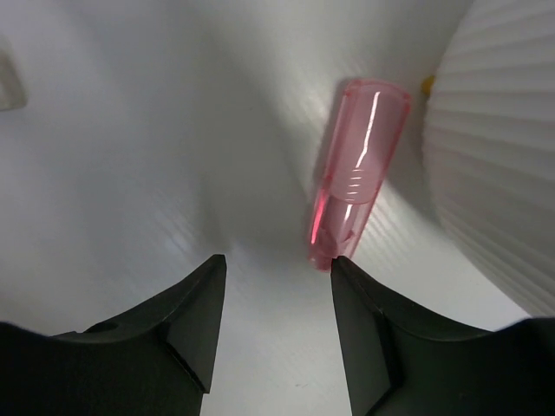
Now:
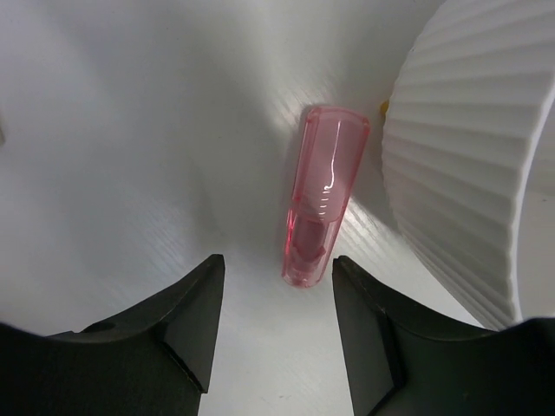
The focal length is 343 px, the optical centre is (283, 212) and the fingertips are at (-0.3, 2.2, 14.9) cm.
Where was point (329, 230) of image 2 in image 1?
[359, 212]
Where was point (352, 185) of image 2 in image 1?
[388, 163]
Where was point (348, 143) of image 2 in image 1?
[386, 118]
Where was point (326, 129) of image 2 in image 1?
[364, 103]
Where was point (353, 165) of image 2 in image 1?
[391, 143]
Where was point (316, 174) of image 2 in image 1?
[350, 151]
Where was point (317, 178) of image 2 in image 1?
[351, 155]
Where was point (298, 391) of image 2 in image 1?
[314, 380]
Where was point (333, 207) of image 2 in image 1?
[366, 187]
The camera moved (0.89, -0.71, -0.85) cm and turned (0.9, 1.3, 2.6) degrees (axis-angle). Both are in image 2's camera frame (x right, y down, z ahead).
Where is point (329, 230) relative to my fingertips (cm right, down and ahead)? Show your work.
Match in image 1: (359, 212)
Lens distortion: small
Without the rotation = (359, 212) rotated by (-0.9, -1.3, -2.6) degrees = (351, 214)
Shift in x = 351 − 329 = 22 px
Pixels from centre = 351 − 283 = 68 px
Depth = (focal length × move right − pixels from centre × move ahead) ÷ shift = (343 × 0.89 − 68 × (-0.85)) ÷ 22 = (305.27 − (-57.8)) ÷ 22 = 363.07 ÷ 22 = 16.5 cm
Right of the camera = (x − centre x) × depth ÷ focal length = (329 − 283) × 16.5 ÷ 343 = 2.2 cm
Down from the camera = (y − centre y) × depth ÷ focal length = (230 − 212) × 16.5 ÷ 343 = 0.9 cm
Offset = (right, down, depth) − fingertips = (2.2, 0.9, 16.5) − (-0.3, 2.2, 14.9) = (2.5, -1.3, 1.6) cm
Between the fingers? no
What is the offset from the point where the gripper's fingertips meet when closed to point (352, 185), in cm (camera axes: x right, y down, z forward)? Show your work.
Match in image 1: (388, 163)
Lens distortion: small
Without the rotation = (388, 163) rotated by (-0.9, -1.3, -2.6) degrees = (377, 164)
Shift in x = 377 − 352 = 25 px
Pixels from centre = 377 − 283 = 94 px
Depth = (focal length × move right − pixels from centre × move ahead) ÷ shift = (343 × 0.89 − 94 × (-0.85)) ÷ 25 = (305.27 − (-79.9)) ÷ 25 = 385.17 ÷ 25 = 15.4 cm
Right of the camera = (x − centre x) × depth ÷ focal length = (352 − 283) × 15.4 ÷ 343 = 3.1 cm
Down from the camera = (y − centre y) × depth ÷ focal length = (185 − 212) × 15.4 ÷ 343 = -1.2 cm
Offset = (right, down, depth) − fingertips = (3.1, -1.2, 15.4) − (-0.3, 2.2, 14.9) = (3.4, -3.4, 0.5) cm
Between the fingers? no
